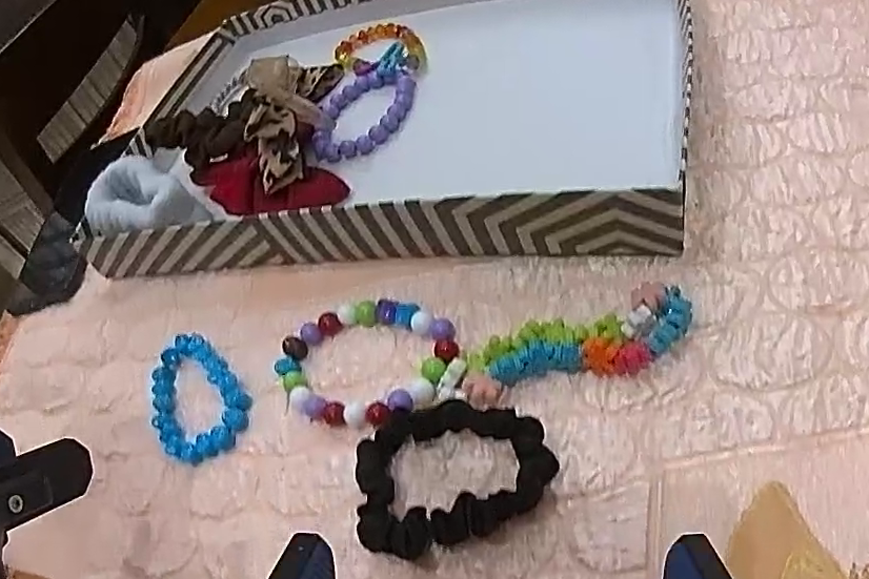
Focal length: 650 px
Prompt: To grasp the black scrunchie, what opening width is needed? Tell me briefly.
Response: The black scrunchie has a width of 6.3 centimeters.

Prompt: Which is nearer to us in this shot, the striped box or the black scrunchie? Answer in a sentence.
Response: Comparing the striped box with the black scrunchie, the nearer to the camera is the black scrunchie.

